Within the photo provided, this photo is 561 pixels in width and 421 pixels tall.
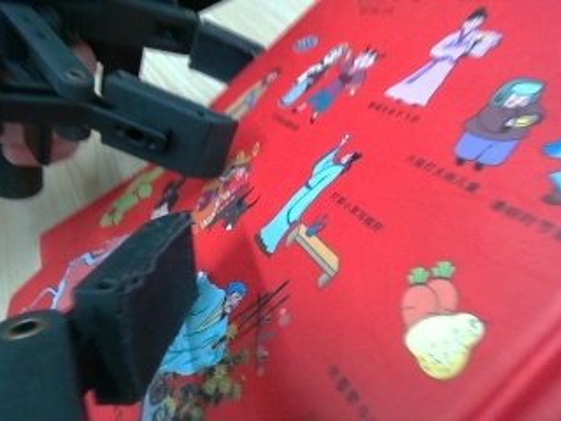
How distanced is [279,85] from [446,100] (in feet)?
0.298

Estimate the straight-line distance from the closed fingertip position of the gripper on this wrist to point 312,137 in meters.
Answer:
0.029

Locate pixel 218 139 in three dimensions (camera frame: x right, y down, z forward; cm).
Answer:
(-2.0, -2.3, 12.4)

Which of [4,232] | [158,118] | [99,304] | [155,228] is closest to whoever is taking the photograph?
[99,304]

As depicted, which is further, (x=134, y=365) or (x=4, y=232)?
(x=4, y=232)

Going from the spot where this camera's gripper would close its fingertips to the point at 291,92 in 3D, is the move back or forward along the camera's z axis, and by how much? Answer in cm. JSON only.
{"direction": "forward", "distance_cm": 4.0}

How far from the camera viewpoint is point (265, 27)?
30.5cm

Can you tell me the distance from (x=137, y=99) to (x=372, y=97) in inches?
2.60

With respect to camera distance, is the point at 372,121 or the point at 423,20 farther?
the point at 423,20

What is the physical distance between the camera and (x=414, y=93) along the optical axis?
0.309 feet

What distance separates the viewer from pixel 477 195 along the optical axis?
0.224ft

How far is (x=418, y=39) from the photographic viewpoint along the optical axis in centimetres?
11.4

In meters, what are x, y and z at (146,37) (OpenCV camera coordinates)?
(-0.061, -0.079, 0.176)

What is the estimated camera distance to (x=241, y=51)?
0.186 meters

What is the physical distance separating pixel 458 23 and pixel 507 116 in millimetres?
45

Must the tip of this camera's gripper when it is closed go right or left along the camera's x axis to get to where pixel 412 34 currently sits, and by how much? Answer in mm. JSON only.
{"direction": "right", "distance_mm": 27}

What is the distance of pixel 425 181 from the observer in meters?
0.077

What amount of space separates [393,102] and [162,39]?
5.08 inches

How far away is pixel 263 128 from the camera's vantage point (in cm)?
14.1

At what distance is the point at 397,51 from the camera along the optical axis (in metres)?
0.118

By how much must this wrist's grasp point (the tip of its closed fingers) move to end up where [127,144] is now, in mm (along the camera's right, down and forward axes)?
(-61, -26, 3)

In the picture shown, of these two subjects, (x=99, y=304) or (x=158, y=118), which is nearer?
(x=99, y=304)

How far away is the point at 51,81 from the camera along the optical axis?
0.106m

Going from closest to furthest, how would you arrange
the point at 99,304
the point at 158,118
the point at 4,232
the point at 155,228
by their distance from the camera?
1. the point at 99,304
2. the point at 155,228
3. the point at 158,118
4. the point at 4,232

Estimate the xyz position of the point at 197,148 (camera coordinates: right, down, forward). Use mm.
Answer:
(-26, -20, 122)

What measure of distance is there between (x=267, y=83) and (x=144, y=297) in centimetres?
12.4
